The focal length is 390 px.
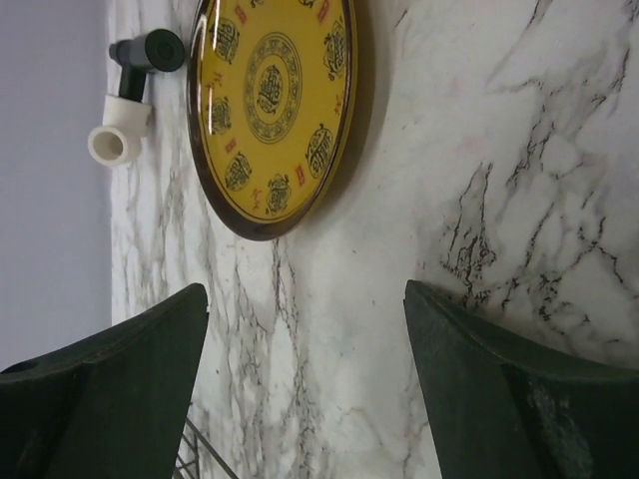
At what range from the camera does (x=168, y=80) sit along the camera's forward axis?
0.321 metres

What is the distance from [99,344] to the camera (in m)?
0.089

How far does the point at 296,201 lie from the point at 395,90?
71 mm

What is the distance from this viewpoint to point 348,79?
141 millimetres

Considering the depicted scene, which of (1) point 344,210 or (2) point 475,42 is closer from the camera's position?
(2) point 475,42

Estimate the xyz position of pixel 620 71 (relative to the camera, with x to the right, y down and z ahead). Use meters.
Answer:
(0.074, -0.042, 0.096)

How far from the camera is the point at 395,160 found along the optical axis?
152 mm

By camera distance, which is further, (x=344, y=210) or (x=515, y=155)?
(x=344, y=210)

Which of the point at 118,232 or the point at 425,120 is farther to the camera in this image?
the point at 118,232

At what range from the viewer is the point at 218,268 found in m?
0.287

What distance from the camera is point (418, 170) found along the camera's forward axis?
14.4cm

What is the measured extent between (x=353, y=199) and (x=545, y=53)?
8.7cm

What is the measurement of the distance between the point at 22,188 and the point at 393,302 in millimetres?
524

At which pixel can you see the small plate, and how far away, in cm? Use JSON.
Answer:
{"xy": [272, 100], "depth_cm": 20.4}

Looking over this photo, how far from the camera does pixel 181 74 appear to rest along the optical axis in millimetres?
299

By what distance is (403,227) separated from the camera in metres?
0.152

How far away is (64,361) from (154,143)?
0.326 m

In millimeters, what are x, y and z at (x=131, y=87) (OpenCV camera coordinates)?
(-165, -134, 336)
